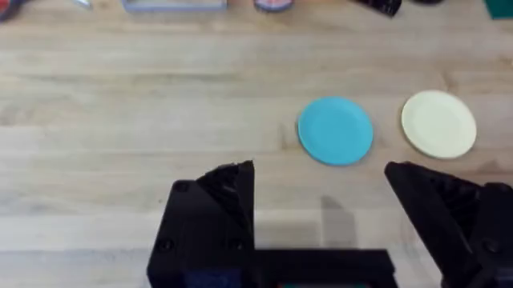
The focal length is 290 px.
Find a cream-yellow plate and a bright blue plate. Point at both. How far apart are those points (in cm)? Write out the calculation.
Cream-yellow plate: at (438, 123), depth ~ 45.8 cm
Bright blue plate: at (336, 130), depth ~ 45.0 cm
Offset across the image ~ 16.3 cm
Depth offset = 45.8 - 45.0 = 0.8 cm
Straight-line distance = sqrt(offset across the image**2 + depth offset**2) = sqrt(16.3**2 + 0.8**2) = 16.3 cm
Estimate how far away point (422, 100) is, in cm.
46.9
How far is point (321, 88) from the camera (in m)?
0.48
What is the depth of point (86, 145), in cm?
43.9
